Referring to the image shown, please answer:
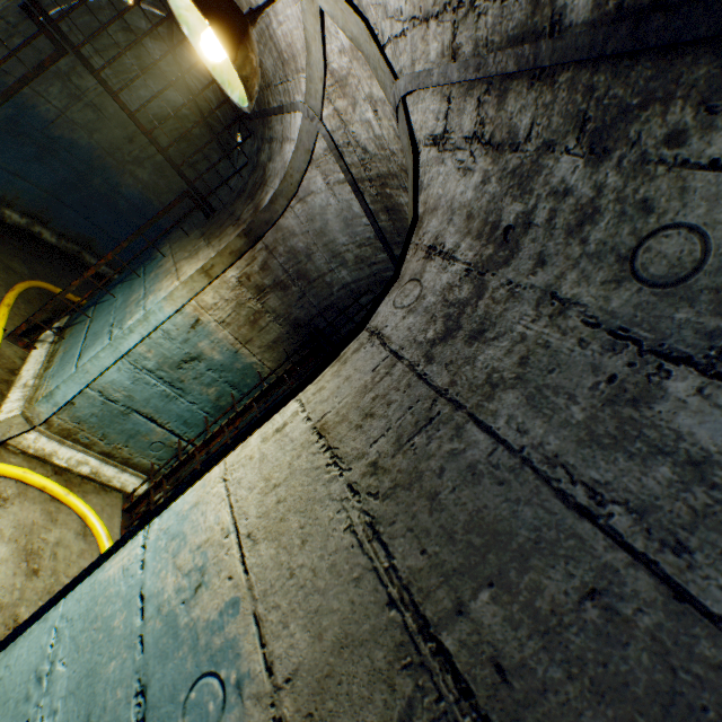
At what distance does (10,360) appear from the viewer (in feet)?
10.2

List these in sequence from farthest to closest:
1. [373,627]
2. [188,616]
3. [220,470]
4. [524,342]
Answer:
[220,470]
[188,616]
[524,342]
[373,627]

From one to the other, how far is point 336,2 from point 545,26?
102 cm

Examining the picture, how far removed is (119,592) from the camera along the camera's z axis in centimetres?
107

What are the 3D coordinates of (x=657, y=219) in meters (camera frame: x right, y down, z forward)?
(0.57, -0.27, 0.69)

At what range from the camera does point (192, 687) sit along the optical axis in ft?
2.60

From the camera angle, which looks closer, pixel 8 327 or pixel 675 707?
pixel 675 707

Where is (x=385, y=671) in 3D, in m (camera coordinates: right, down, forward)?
(0.04, 0.55, 0.64)

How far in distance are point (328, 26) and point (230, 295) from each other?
1757mm

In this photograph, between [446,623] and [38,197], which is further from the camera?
[38,197]

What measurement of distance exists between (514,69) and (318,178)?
174 centimetres

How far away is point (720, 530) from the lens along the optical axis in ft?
1.69

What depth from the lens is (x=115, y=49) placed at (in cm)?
384

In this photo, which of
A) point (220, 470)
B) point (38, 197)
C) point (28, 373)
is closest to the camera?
point (220, 470)

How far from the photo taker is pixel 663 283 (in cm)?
68

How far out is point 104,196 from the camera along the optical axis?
5.57 metres

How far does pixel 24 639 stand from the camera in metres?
1.16

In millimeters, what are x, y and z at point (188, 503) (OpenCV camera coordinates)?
(-554, 459, 1162)

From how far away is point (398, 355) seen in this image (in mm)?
1079

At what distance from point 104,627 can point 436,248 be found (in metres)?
1.48

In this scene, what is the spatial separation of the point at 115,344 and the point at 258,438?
2089mm

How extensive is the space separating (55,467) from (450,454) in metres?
3.17

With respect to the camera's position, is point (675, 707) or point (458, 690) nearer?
point (675, 707)
